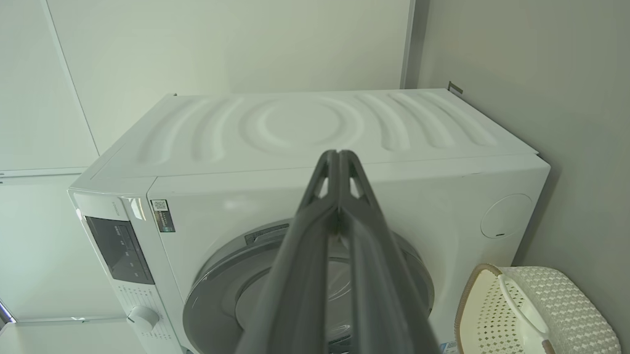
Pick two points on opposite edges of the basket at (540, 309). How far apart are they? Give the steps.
Actual size ≈ 26.6 cm
Edges: (457, 309), (596, 309)
Size in the image = 596 - 457 = 139 px
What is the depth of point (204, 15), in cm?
95.0
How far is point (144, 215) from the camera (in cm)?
46.2
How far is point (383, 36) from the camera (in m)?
1.067
